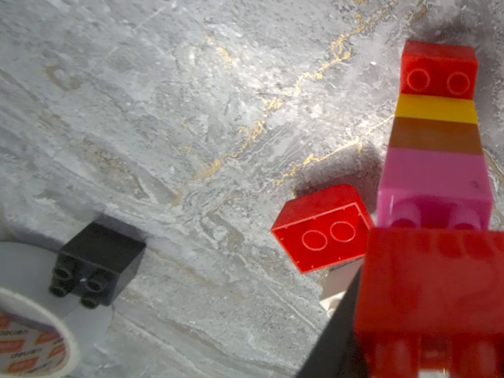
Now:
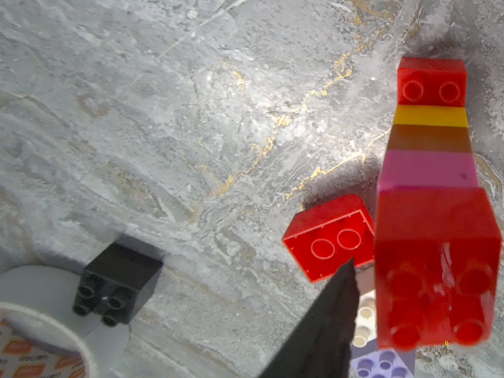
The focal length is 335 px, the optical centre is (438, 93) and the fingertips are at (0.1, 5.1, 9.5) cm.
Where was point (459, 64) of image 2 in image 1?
[469, 52]
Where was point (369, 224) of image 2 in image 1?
[365, 217]
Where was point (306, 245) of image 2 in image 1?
[297, 235]
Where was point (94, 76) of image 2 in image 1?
[63, 46]
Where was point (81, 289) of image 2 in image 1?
[57, 270]
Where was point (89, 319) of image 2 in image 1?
[68, 301]
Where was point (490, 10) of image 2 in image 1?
out of view
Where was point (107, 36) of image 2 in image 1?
[76, 2]
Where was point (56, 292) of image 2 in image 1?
[31, 270]
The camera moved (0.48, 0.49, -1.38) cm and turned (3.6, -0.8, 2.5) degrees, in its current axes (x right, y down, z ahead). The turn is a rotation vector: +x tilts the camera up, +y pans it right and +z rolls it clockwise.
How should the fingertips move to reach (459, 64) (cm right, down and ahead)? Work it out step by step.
Match in image 1: (469, 52)
Lens distortion: small
With the camera's turn undone = (469, 52) rotated by (-3.6, 0.8, -2.5) degrees = (472, 72)
Shift in x = 472 - 459 = 13 px
Pixels from centre = 472 - 438 = 34 px
Depth = (focal length * move right - pixels from centre * move ahead) / shift = (335 * 0.48 - 34 * (-1.38)) / 13 = (160.8 - (-46.92)) / 13 = 207.72 / 13 = 16.0 cm
Right of the camera = (x - centre x) * depth / focal length = (459 - 438) * 16.0 / 335 = 1.0 cm
Down from the camera = (y - centre y) * depth / focal length = (64 - 93) * 16.0 / 335 = -1.4 cm
Offset = (right, down, depth) - fingertips = (1.0, -1.4, 16.0) - (0.1, 5.1, 9.5) = (0.9, -6.5, 6.5) cm
Between the fingers? no
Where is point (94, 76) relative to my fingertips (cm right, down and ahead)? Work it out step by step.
Match in image 1: (63, 46)
Lens distortion: small
With the camera's turn undone = (63, 46) rotated by (-3.6, 0.8, -2.5) degrees = (74, 84)
Shift in x = 74 - 94 = -20 px
Pixels from centre = 74 - 438 = -364 px
Depth = (focal length * move right - pixels from centre * move ahead) / shift = (335 * 0.48 - (-364) * (-1.38)) / (-20) = (160.8 - 502.32) / (-20) = -341.52 / (-20) = 17.1 cm
Right of the camera ~ -17.6 cm
Down from the camera ~ -0.7 cm
Offset = (right, down, depth) - fingertips = (-17.6, -0.7, 17.1) - (0.1, 5.1, 9.5) = (-17.7, -5.8, 7.6) cm
Between the fingers? no
